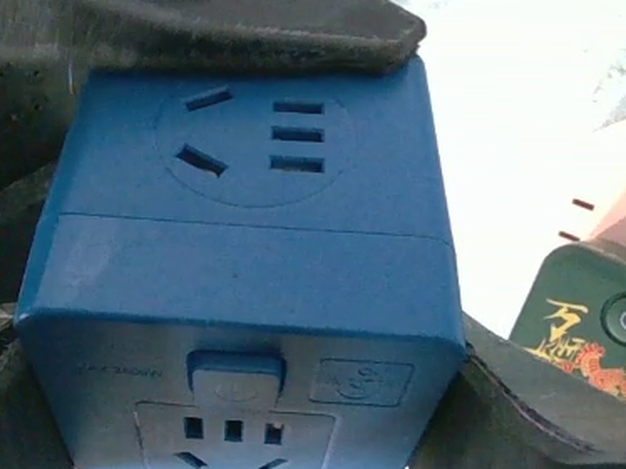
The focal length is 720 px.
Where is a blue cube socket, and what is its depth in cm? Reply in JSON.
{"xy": [240, 304], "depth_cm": 9.0}
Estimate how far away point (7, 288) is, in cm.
15.6
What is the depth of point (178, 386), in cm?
10.1
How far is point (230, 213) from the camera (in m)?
0.10
